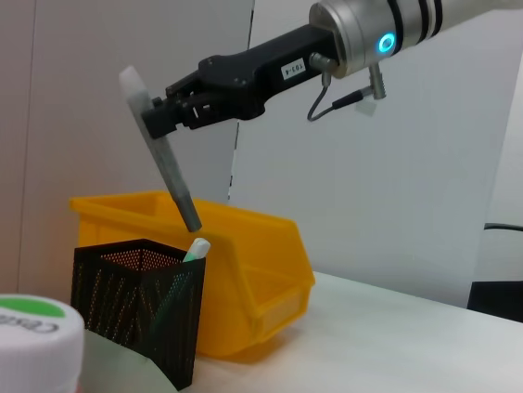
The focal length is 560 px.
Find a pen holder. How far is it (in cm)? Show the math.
Location: (140, 300)
Edge pixels: (72, 304), (199, 319)
Span in the image = √((199 - 72)² + (319 - 304)²) = 128 px
Physical span ≈ 9.6 cm
Depth = focal length · physical span / span in the image = 560 · 9.6 / 128 = 42.0 cm
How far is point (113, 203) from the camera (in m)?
0.596
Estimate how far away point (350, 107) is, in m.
0.857
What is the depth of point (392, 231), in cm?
86.6
